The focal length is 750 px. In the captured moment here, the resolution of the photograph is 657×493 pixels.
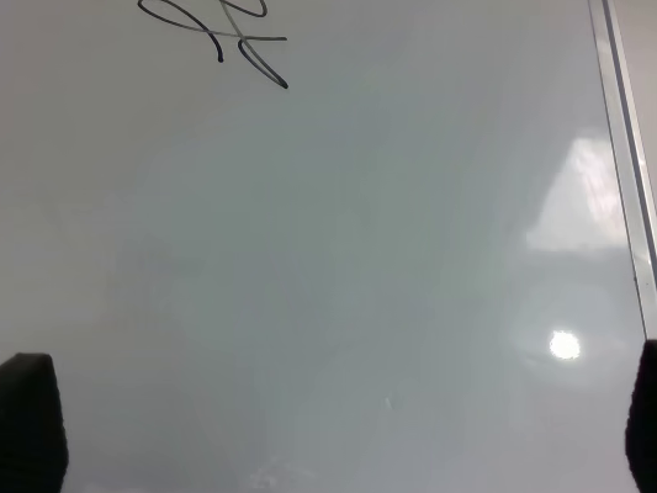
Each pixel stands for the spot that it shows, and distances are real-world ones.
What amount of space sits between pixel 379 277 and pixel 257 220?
0.273 ft

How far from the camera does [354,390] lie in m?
0.40

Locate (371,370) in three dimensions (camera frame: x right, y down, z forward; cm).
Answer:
(2.3, 6.7, 40.5)

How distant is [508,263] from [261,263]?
0.483 feet

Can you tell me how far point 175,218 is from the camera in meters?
0.45

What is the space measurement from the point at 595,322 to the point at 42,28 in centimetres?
42.6

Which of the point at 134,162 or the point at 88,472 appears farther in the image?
the point at 134,162

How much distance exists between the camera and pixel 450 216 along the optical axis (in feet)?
1.53

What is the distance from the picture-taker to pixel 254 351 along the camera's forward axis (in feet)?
1.34

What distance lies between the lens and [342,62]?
1.780ft

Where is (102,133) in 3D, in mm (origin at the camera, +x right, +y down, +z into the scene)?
(-147, -73, 490)

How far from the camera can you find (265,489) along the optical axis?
0.37m

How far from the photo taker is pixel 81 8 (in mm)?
559

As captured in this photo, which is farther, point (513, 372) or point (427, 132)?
point (427, 132)

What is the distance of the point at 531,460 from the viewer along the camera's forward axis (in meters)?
0.38

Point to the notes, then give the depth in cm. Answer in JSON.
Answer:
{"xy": [217, 16], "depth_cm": 56.4}

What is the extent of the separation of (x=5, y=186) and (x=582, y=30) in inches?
16.84
